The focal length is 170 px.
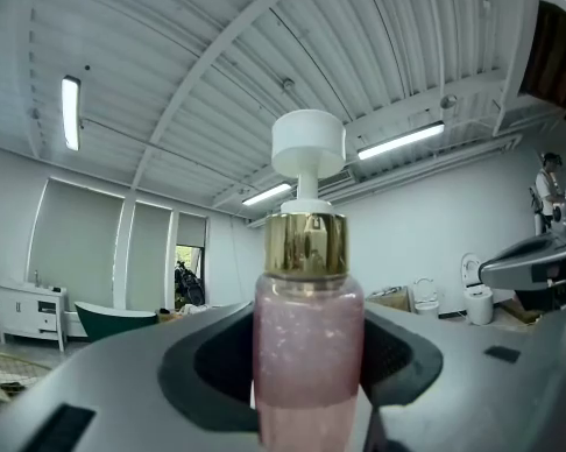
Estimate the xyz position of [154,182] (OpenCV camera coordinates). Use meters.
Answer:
(-2.444, -0.796, 2.902)

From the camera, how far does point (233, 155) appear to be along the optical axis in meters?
2.497

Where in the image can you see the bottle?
(309, 362)

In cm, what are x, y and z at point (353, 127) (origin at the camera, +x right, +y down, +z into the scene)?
(86.1, -122.4, 188.9)

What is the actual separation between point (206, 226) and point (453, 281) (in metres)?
4.897

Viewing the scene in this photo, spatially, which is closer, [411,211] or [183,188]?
[411,211]

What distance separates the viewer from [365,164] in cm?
285.8

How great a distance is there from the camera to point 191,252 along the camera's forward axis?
3741mm

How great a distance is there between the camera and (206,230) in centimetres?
391.1

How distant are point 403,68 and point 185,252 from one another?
4.676m

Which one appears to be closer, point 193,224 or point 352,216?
point 352,216

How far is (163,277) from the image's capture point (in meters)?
3.071

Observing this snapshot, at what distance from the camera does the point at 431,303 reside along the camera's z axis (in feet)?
6.255

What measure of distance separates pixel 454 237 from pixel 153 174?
515.6 cm

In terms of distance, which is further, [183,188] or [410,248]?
[183,188]

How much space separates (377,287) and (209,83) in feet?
12.287

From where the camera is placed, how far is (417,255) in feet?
7.990

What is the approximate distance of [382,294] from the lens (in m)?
2.299
